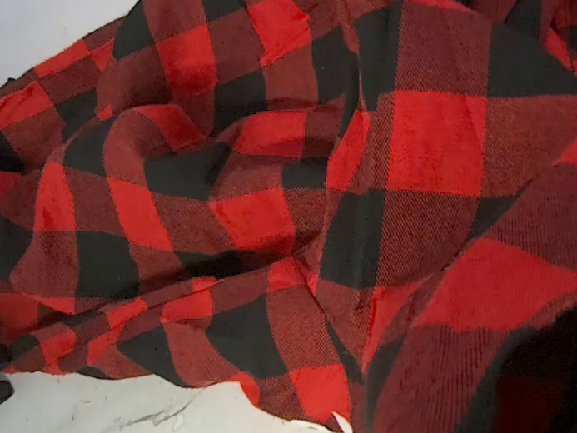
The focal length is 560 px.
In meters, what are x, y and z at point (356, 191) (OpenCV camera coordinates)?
(0.028, -0.009, 0.218)

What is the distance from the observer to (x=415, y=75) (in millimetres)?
202

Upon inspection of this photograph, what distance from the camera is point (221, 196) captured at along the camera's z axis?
0.310 m

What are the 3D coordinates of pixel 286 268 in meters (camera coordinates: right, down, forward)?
(0.002, 0.025, 0.293)

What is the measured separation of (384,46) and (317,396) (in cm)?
16.0

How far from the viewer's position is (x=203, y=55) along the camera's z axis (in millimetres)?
376

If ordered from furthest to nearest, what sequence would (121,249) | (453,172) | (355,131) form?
1. (121,249)
2. (355,131)
3. (453,172)

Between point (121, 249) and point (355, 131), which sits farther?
point (121, 249)

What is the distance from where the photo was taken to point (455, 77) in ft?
0.659

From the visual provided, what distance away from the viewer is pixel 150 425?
39.2cm

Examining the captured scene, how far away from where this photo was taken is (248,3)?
35.5cm

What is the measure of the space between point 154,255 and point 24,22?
299mm

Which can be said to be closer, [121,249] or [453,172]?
[453,172]

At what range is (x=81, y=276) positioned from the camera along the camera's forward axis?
384 mm

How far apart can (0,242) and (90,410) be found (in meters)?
0.118

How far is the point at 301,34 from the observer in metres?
0.340

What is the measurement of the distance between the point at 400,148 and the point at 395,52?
3.4 cm

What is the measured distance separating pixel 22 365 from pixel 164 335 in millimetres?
145

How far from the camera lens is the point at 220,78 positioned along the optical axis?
376mm

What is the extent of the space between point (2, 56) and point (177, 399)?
34.0 centimetres

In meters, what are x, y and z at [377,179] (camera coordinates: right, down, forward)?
(0.034, -0.013, 0.204)

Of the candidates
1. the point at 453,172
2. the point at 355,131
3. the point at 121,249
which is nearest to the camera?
the point at 453,172
